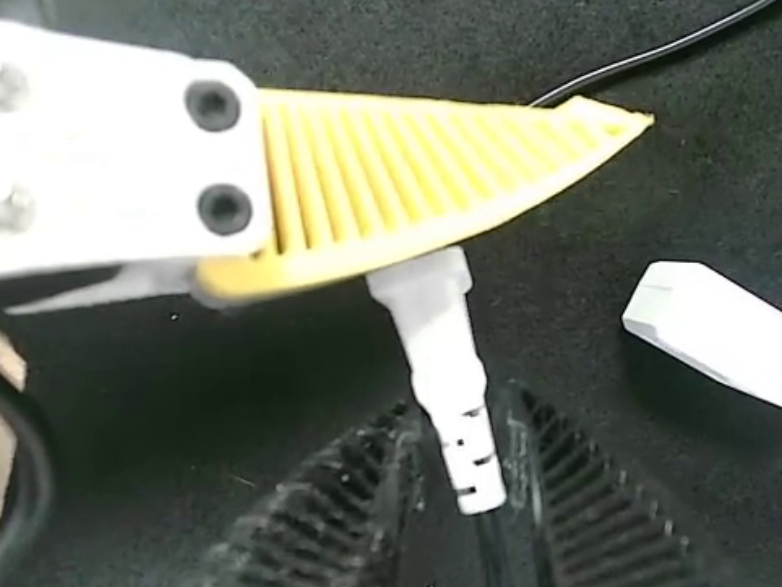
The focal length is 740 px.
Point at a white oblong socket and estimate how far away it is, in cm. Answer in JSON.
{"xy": [729, 339], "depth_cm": 17.6}
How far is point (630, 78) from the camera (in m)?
0.203
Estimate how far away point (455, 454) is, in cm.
11.9
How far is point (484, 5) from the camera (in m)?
0.200
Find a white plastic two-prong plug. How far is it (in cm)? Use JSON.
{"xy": [442, 339], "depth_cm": 11.3}
